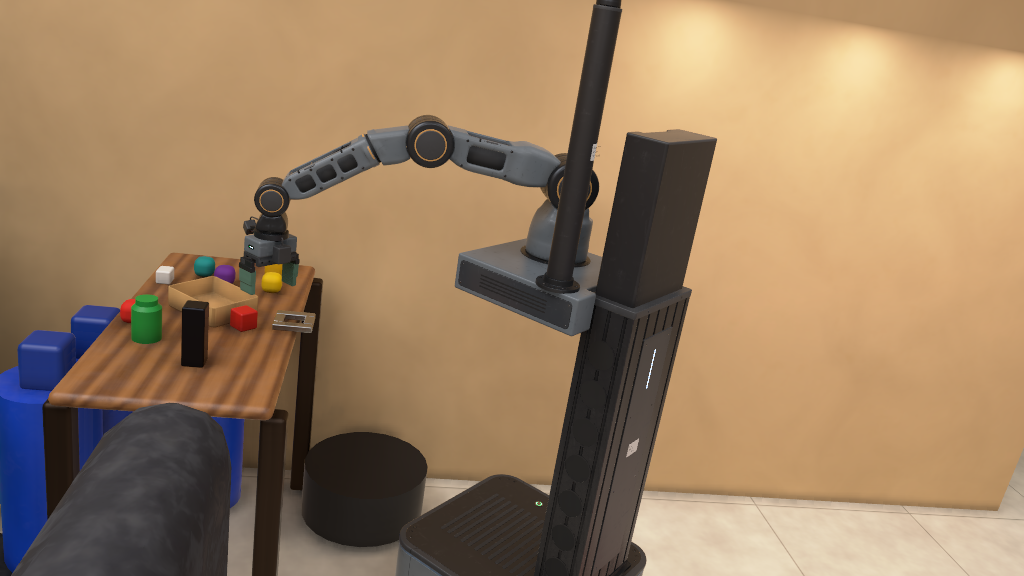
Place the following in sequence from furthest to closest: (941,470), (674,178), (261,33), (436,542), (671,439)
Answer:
(941,470)
(671,439)
(261,33)
(436,542)
(674,178)

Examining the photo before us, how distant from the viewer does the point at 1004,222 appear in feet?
8.60

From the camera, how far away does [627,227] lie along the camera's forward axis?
5.123 ft

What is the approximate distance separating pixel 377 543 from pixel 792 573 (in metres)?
1.27

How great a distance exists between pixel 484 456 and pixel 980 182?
1.81 m

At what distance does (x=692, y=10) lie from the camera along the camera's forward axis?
226.0cm

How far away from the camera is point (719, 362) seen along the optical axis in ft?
8.75

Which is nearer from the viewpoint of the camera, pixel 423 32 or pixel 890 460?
pixel 423 32

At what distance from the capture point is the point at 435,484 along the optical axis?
265.1 cm

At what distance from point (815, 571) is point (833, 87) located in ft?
4.85

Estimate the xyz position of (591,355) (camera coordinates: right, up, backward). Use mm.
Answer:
(162, -137, -1648)

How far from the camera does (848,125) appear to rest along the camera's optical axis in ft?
7.99

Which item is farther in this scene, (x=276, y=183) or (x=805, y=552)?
(x=805, y=552)

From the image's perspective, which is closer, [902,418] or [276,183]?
[276,183]

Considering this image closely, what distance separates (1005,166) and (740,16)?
40.23 inches

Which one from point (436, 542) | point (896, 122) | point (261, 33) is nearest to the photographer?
point (436, 542)

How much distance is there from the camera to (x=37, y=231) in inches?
88.31

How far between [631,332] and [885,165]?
1.38 m

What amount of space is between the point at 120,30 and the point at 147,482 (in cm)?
159.6

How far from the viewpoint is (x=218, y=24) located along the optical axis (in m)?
2.12

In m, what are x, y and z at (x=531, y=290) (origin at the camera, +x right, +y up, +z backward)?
(0.039, -0.005, -1.622)

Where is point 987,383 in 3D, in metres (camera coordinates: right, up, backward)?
(1.662, -0.334, -2.834)

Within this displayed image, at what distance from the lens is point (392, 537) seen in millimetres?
2319
